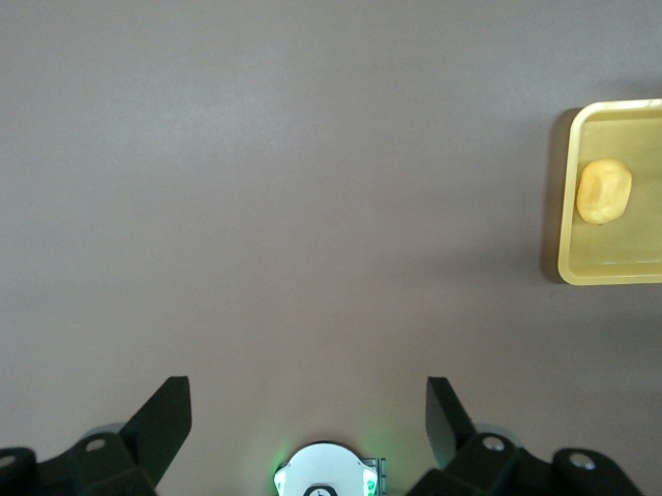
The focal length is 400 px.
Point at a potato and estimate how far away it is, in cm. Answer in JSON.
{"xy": [605, 185], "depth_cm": 54.6}
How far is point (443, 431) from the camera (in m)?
0.124
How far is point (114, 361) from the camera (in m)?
0.689
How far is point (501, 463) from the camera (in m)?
0.096
